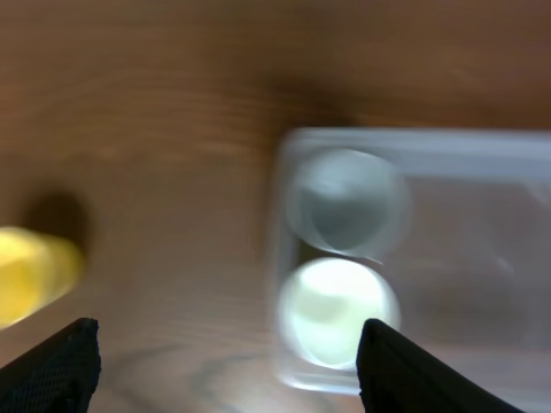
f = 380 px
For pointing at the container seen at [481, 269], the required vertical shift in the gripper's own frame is down.
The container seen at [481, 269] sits 35.0 centimeters from the gripper's fingertips.
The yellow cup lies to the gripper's left.
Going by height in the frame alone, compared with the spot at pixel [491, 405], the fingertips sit higher.
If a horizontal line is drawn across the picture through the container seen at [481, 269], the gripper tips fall below it.
